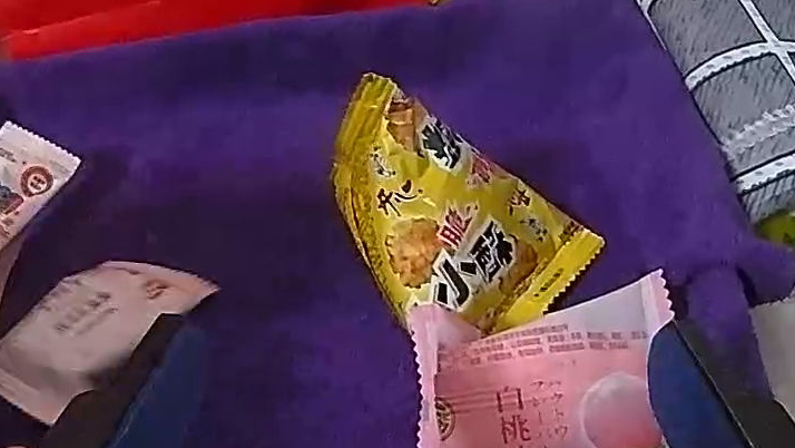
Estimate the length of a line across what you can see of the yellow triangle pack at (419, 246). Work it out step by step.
True span: about 4.8 cm
Endpoints: (384, 295), (485, 160)
Apparent span = sqrt((485 - 384)^2 + (295 - 160)^2) = 169 px
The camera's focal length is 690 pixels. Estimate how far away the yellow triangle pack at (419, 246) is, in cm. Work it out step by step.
Depth = focal length * true span / apparent span = 690 * 4.8 / 169 = 19.6 cm
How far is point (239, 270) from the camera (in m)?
0.23
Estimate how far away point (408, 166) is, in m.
0.19
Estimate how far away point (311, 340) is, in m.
0.20
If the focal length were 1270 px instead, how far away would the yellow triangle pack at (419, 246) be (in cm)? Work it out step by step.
Depth = focal length * true span / apparent span = 1270 * 4.8 / 169 = 36.1 cm
